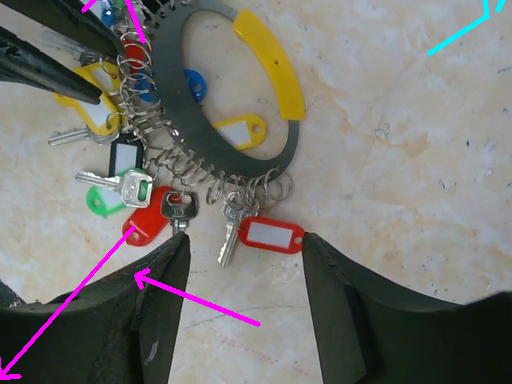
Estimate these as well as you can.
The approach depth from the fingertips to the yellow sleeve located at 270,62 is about twelve centimetres.
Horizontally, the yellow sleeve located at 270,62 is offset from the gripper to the right.
